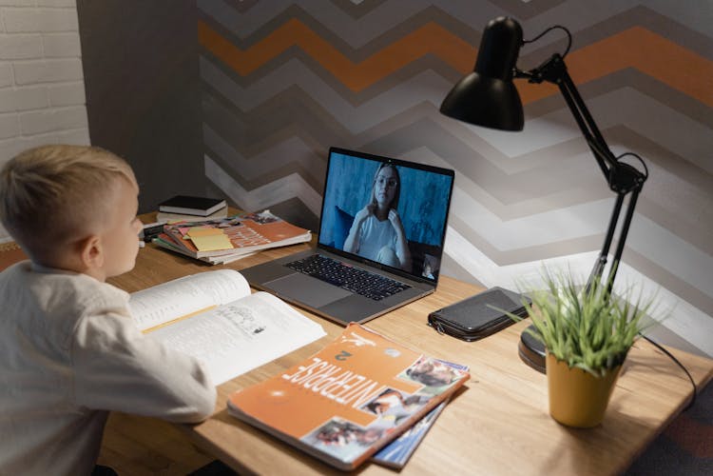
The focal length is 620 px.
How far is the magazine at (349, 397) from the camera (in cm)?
91.3
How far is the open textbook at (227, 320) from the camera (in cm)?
114.2
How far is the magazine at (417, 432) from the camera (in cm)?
82.6
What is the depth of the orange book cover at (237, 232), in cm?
162.3
